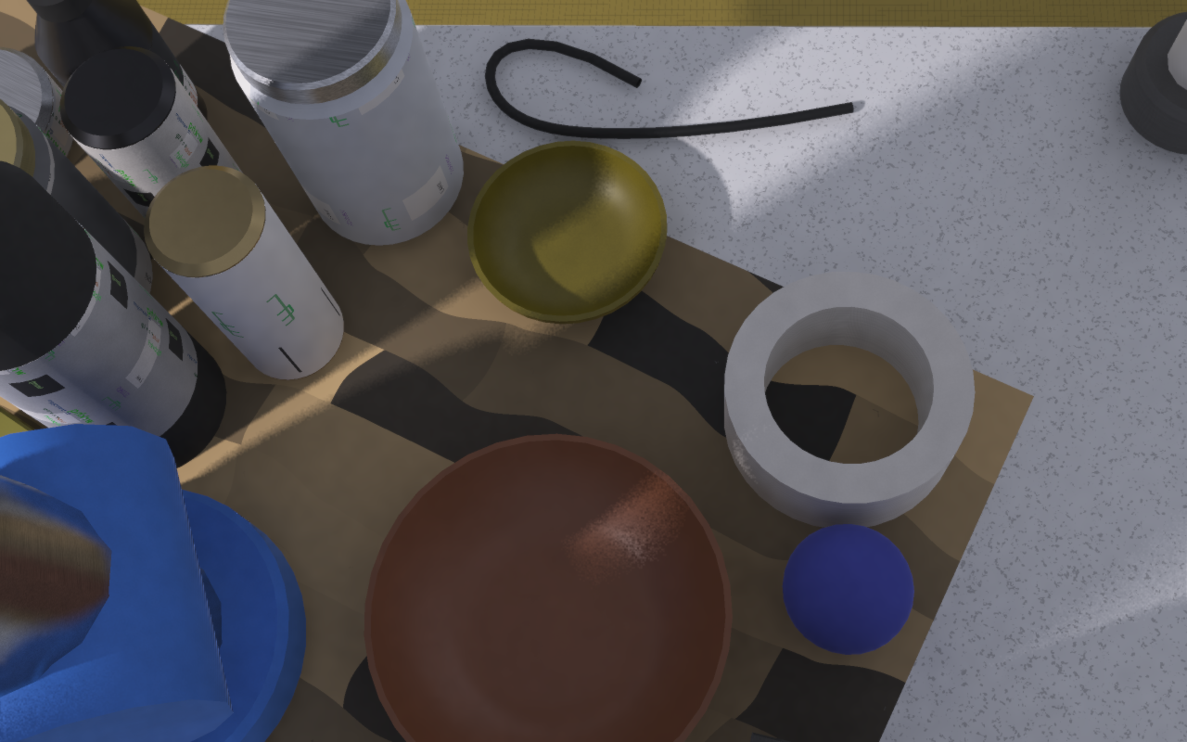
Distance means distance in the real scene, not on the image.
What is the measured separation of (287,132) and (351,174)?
0.040 meters

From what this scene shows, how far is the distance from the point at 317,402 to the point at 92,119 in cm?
17.5

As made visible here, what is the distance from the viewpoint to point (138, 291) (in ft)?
1.879

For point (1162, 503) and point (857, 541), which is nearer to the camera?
point (857, 541)

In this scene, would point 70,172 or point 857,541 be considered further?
point 70,172

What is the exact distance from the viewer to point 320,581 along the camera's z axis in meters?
0.628

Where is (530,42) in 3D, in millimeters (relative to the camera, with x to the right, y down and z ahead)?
(-35, -182, 720)

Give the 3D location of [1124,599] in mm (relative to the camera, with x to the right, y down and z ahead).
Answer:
(242, 104, 592)

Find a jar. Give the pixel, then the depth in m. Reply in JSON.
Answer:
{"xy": [350, 110], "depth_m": 0.566}

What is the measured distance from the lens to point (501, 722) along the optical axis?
1.932 ft

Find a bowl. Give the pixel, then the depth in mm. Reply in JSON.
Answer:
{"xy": [548, 600], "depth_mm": 610}

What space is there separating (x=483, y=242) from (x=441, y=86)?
11.1 cm

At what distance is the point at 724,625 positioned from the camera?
0.566m

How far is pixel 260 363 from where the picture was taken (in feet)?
2.109

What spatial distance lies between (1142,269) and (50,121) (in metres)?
0.575

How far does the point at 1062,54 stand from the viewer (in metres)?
0.694

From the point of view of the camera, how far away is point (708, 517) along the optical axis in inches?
24.48

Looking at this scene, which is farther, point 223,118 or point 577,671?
point 223,118

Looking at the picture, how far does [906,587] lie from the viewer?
1.828ft
